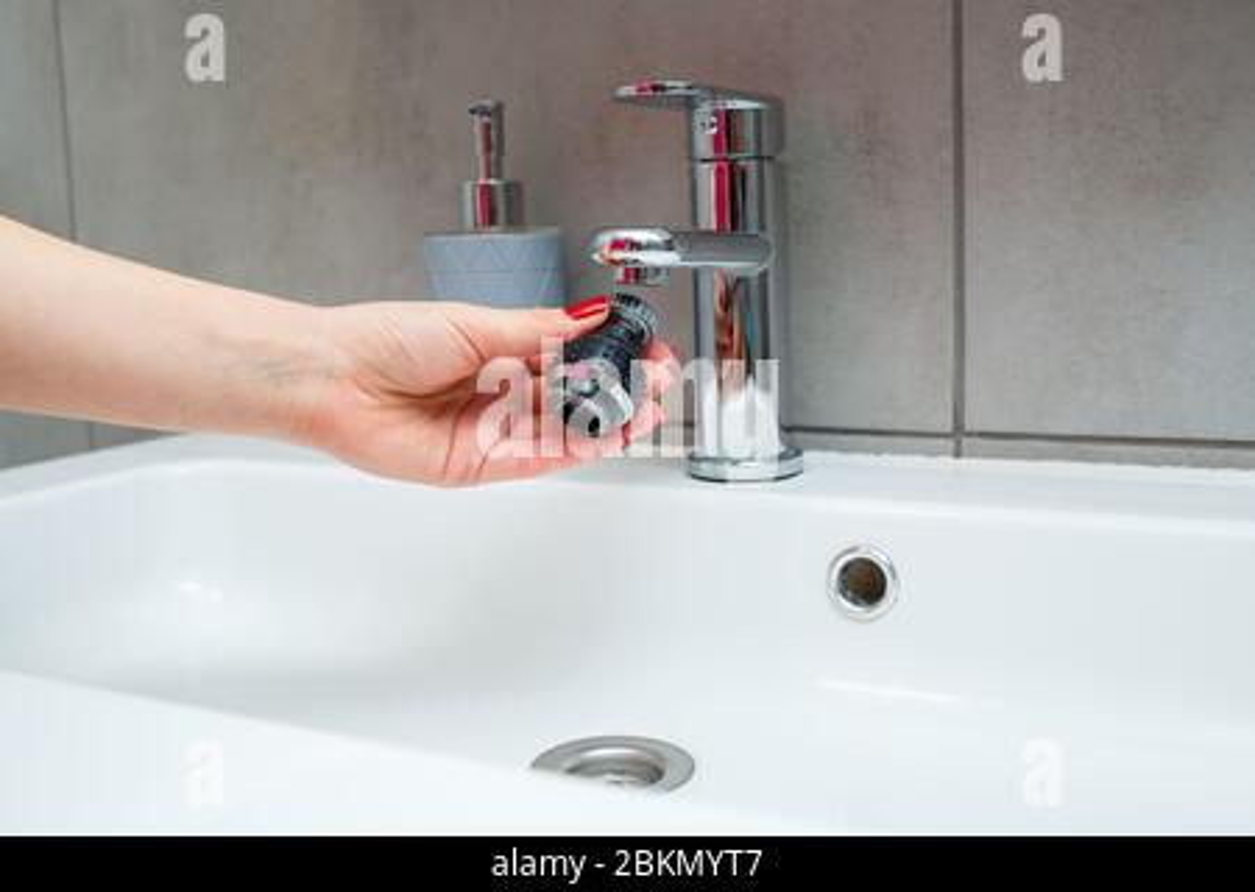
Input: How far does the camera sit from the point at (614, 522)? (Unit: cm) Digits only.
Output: 91
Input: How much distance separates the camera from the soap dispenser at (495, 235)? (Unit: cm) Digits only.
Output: 95
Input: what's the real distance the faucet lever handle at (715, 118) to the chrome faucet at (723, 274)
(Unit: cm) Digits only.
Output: 7
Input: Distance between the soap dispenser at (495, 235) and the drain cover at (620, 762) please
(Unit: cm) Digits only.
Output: 26
